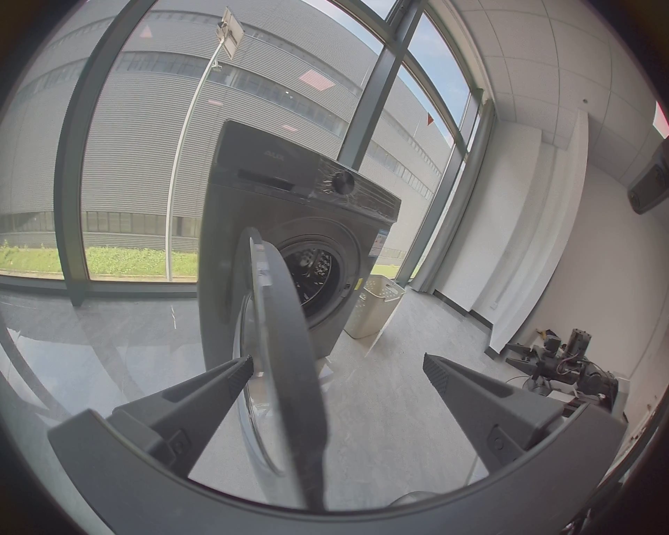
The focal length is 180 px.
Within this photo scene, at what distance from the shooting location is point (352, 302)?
2.464ft

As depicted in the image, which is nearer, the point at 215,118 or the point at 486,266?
the point at 215,118

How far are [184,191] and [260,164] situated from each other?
0.713m

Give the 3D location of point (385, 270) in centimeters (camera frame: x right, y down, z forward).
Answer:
(59.0, 4.3, 204.5)

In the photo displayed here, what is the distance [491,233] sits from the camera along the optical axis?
192.1cm

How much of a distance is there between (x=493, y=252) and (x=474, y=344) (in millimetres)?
1267

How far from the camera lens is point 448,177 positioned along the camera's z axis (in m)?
1.851

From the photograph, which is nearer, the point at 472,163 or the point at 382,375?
the point at 382,375

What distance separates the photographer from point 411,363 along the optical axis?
1043mm

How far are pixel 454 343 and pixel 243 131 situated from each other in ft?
6.600

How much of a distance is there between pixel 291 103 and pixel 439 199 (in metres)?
1.948

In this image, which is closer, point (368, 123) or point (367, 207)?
point (367, 207)

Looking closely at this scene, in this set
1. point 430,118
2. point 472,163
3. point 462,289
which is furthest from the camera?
point 462,289

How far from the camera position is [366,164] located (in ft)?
3.745

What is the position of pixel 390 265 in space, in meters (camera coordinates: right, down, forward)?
(0.664, -0.014, 2.080)

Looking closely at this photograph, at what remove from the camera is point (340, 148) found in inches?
40.67

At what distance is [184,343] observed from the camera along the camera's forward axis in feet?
2.053

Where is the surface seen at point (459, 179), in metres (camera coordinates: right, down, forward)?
(1.586, -1.107, 1.880)

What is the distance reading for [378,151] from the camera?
1143 mm

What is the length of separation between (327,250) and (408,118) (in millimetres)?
1422

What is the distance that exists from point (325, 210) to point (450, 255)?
249.1 centimetres

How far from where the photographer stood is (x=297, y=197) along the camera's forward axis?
1.258 ft

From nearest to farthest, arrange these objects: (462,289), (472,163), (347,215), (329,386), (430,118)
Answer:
(347,215)
(329,386)
(430,118)
(472,163)
(462,289)
